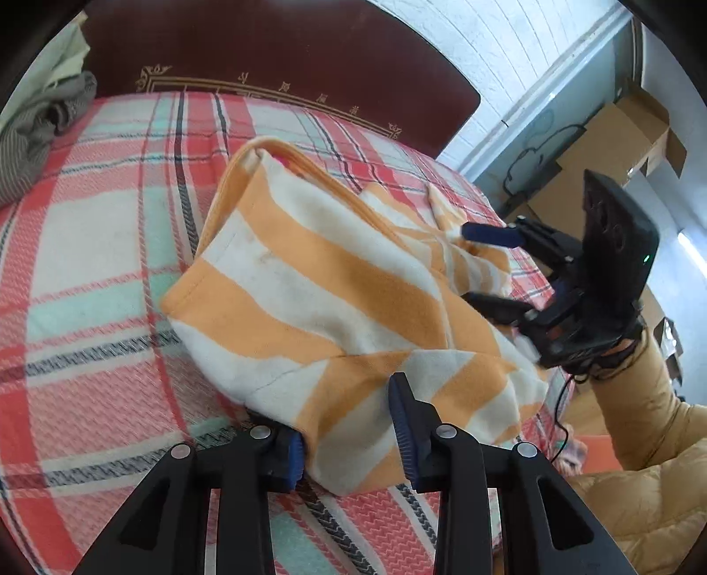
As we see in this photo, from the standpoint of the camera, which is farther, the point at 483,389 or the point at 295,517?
the point at 483,389

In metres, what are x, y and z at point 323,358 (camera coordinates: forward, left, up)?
(0.106, 0.012, -0.019)

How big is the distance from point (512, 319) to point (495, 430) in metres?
0.076

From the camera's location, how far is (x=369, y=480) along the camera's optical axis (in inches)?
3.81

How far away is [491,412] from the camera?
121 millimetres

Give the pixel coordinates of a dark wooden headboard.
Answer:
(264, 48)

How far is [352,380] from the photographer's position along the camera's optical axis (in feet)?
0.350

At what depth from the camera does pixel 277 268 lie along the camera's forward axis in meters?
0.111

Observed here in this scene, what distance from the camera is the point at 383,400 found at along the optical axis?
0.109 m

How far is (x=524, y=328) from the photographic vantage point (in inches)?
5.90

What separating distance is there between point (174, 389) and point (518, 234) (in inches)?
11.06

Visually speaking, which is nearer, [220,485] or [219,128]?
[220,485]

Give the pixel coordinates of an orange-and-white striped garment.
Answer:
[309,283]

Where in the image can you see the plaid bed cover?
[89,247]

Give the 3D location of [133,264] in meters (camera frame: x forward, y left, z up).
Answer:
(0.114, 0.124, 0.025)

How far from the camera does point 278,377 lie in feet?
0.309

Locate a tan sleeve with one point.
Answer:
[640,419]

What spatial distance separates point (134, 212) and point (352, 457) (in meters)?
0.192

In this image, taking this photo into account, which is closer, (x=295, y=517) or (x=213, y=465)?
(x=213, y=465)

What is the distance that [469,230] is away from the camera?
222 mm

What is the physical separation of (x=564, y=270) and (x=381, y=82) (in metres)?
0.479
